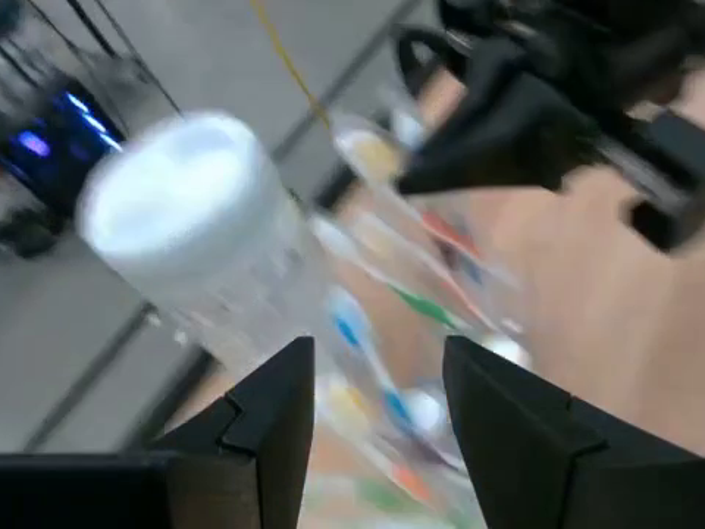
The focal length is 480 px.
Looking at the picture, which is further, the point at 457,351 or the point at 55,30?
the point at 55,30

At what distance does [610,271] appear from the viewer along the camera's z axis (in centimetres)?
36.8

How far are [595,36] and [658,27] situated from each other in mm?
23

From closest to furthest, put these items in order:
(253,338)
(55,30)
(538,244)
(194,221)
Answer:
(194,221) → (253,338) → (538,244) → (55,30)

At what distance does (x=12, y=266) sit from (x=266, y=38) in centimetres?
178.8

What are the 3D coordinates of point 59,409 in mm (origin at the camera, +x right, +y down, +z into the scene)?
(-1025, 506, 1606)

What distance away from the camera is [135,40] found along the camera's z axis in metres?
3.286

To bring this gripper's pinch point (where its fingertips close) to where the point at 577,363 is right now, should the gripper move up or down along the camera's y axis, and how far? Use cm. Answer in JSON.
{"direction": "down", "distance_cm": 4.9}

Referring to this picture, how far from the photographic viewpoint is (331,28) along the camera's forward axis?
8.211ft

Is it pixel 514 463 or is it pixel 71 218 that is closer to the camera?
pixel 514 463

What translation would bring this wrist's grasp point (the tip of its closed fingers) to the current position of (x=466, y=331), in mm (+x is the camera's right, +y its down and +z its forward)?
(64, 21, 187)

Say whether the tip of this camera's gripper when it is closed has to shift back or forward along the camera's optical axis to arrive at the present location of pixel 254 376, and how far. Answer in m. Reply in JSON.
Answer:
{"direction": "back", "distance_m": 0.027}

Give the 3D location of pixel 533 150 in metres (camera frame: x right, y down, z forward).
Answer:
(0.078, -0.049, 0.209)

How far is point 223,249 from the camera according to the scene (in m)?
0.228

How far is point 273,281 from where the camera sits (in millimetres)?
257

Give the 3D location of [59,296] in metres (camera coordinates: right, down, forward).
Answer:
(-1.255, 0.135, 1.974)

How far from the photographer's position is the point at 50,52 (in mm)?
2932

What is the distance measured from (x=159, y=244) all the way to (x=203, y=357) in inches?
8.87

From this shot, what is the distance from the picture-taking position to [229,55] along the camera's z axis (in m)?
2.697

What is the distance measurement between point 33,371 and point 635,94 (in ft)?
6.919

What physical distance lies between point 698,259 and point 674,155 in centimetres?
22.6

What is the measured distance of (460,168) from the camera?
21.6 centimetres

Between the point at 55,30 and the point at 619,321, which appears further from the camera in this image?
the point at 55,30

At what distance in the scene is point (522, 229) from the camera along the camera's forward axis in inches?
16.28

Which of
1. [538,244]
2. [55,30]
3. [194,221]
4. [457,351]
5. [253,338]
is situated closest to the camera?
[457,351]

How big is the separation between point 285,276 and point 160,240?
71 mm

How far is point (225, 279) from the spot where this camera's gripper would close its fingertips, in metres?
0.147
